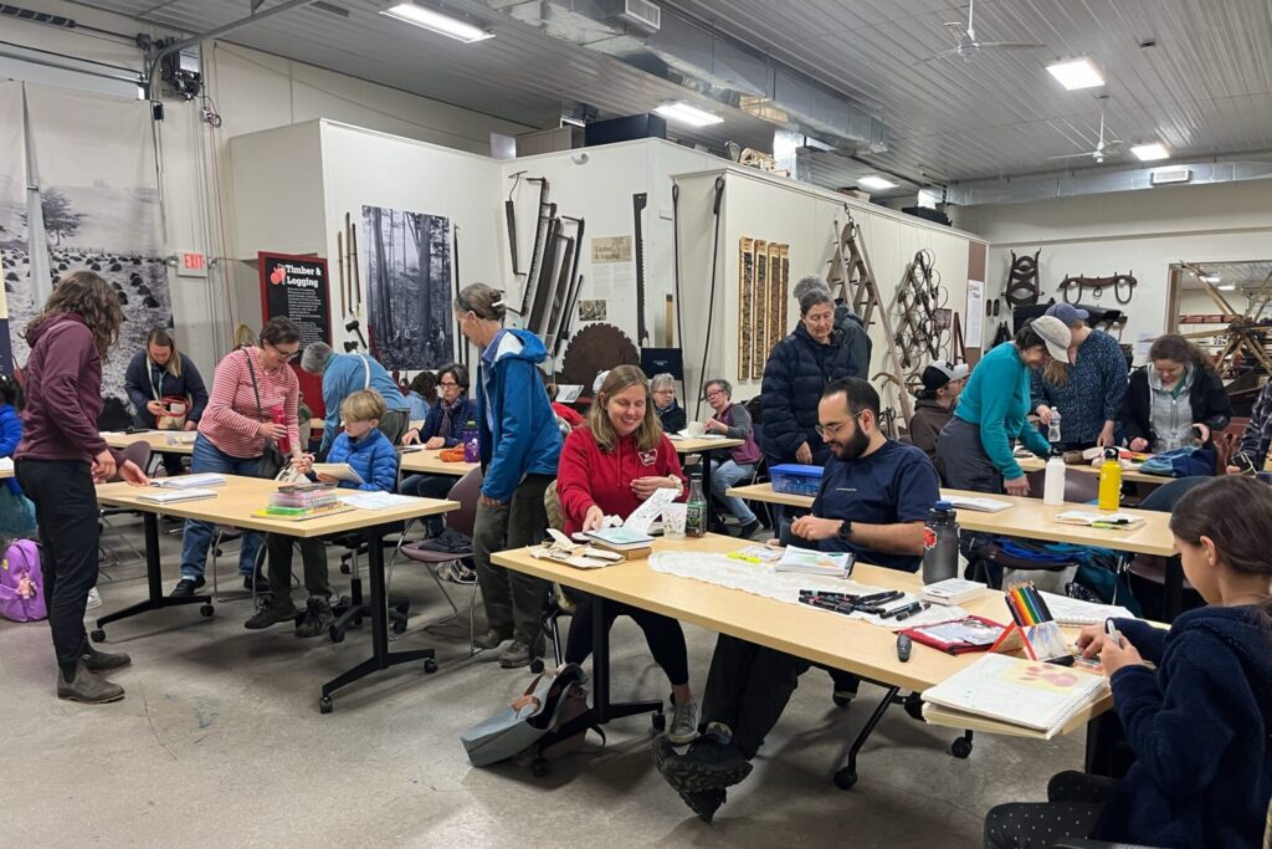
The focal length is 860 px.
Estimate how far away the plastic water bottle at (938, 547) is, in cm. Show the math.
Edge pixels: (942, 499), (939, 581)
True size: about 23.7 cm
Apparent size = sqrt((942 - 939)^2 + (581 - 499)^2) = 82 px
Distance = focal length * true size / apparent size = 860 * 23.7 / 82 = 248.6 cm
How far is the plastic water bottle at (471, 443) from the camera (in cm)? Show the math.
Edge pixels: (470, 418), (472, 462)
True size: about 26.5 cm
Apparent size = sqrt((472 - 470)^2 + (462 - 418)^2) = 44 px
Distance = focal length * true size / apparent size = 860 * 26.5 / 44 = 518.0 cm
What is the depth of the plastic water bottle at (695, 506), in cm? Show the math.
Edge pixels: (698, 476), (695, 537)
True size: about 22.0 cm
Apparent size = sqrt((698 - 695)^2 + (537 - 476)^2) = 61 px
Distance = focal length * true size / apparent size = 860 * 22.0 / 61 = 310.2 cm
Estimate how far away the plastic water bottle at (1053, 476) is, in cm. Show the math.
Edge pixels: (1055, 453), (1052, 505)
True size: about 22.2 cm
Apparent size = sqrt((1055 - 1052)^2 + (505 - 453)^2) = 52 px
Distance = focal length * true size / apparent size = 860 * 22.2 / 52 = 367.2 cm
